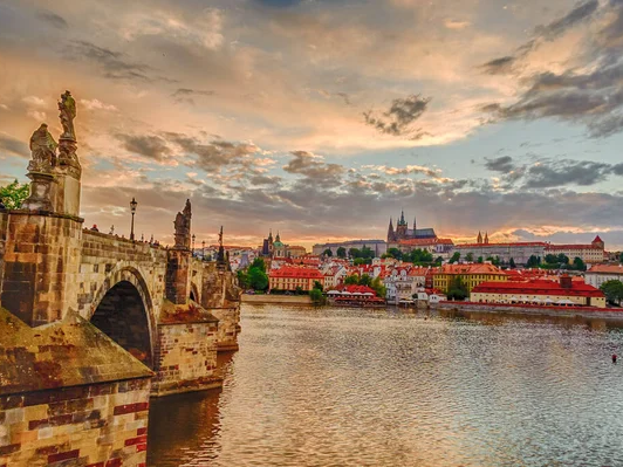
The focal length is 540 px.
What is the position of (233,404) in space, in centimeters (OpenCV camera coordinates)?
(-321, 704, 2206)

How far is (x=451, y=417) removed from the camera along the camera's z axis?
73.5 ft

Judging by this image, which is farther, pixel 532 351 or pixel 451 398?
pixel 532 351

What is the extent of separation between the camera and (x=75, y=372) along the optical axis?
11.1 metres

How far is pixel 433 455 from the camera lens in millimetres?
17528

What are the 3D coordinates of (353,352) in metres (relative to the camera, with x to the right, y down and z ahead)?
(3.16, 9.11, 40.94)

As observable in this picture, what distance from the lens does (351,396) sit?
25.5m

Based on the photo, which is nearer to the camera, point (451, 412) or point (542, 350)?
point (451, 412)

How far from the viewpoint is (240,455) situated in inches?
640

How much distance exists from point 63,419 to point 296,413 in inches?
473

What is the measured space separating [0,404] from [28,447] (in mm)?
1022

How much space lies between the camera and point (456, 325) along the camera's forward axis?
2846 inches

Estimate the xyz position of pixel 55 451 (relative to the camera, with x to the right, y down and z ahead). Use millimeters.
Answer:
(-5017, 4272, 10468)

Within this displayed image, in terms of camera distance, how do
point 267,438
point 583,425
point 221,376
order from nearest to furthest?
point 267,438, point 583,425, point 221,376

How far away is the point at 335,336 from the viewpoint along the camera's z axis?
52214 mm

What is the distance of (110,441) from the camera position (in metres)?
11.5

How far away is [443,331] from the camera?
2461 inches

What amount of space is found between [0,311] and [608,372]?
3781cm

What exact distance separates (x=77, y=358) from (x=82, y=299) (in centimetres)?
368

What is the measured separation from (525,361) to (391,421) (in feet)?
77.2

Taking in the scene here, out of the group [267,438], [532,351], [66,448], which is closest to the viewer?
[66,448]

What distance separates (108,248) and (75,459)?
7553mm

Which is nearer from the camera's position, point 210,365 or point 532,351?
point 210,365
